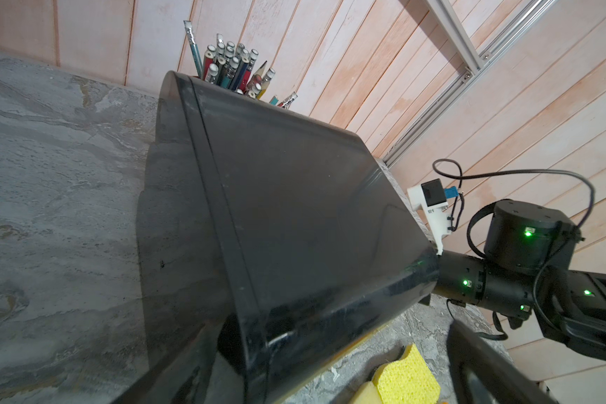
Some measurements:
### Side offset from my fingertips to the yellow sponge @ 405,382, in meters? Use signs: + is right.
0.10

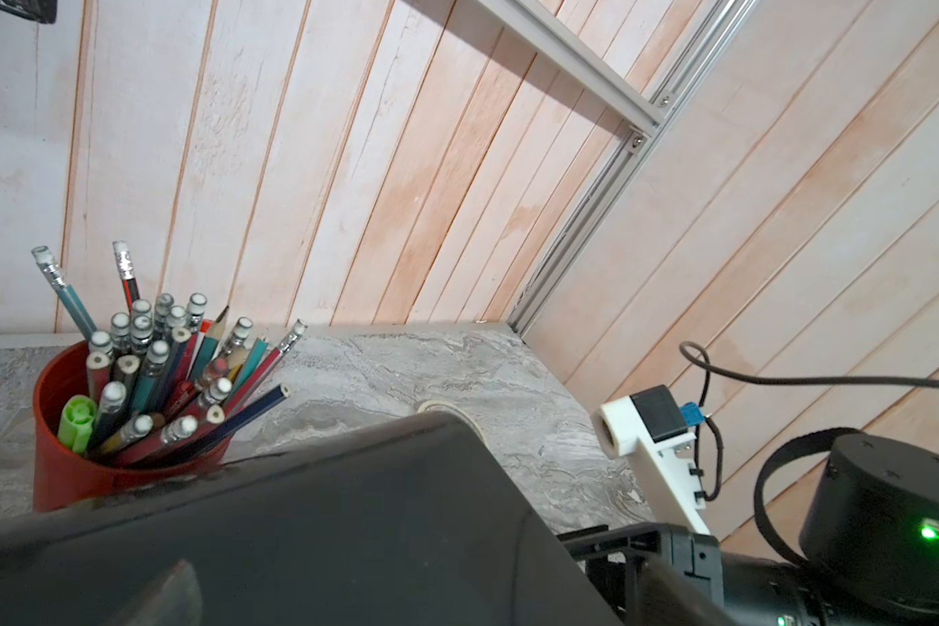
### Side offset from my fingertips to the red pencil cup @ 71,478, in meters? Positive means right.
-0.15

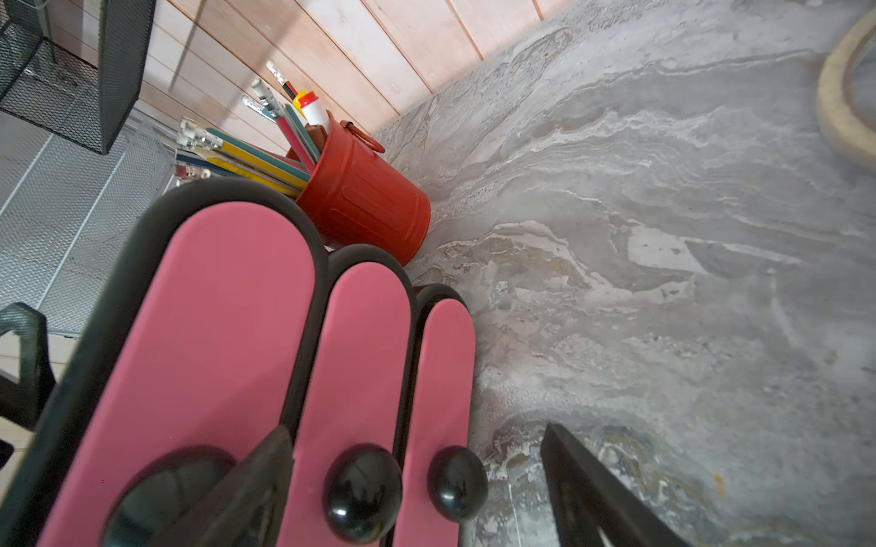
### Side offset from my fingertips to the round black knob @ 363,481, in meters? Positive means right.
-0.02

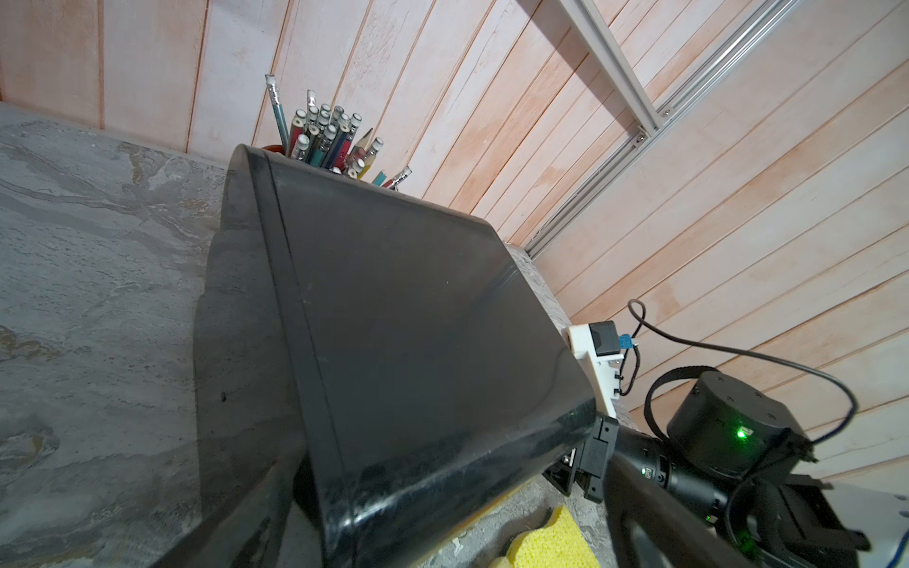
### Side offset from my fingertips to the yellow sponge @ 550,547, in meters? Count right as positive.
0.10

